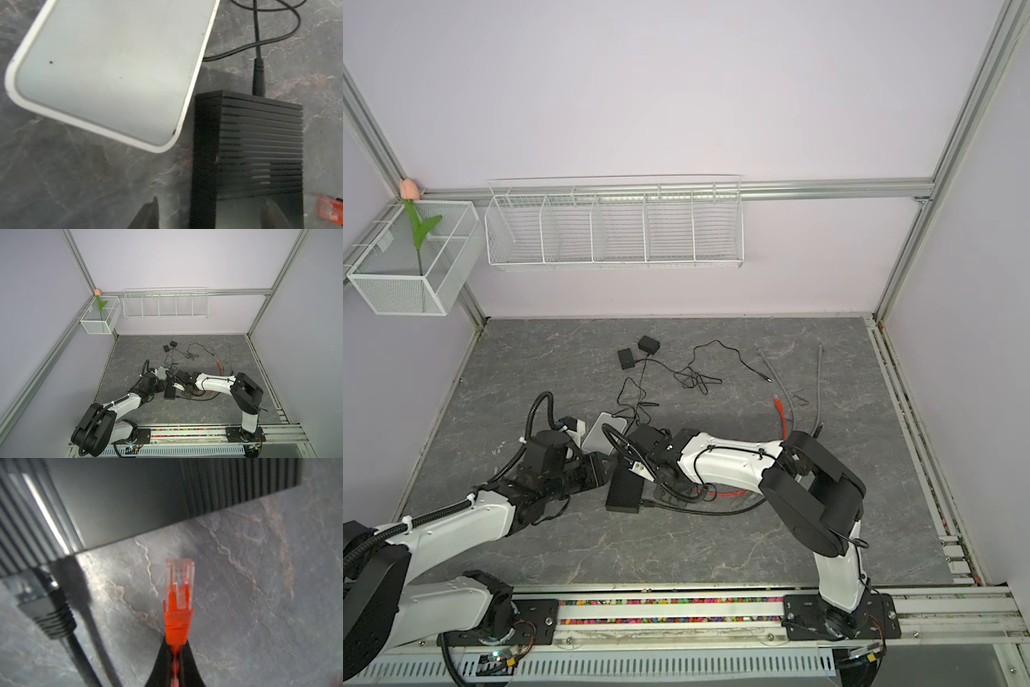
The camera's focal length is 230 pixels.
The TCP reaches the black ribbed switch box seen at (245, 138) after a tool-frame translation of 2.4 centimetres to the right, 0.7 centimetres up and 3.9 centimetres forward.
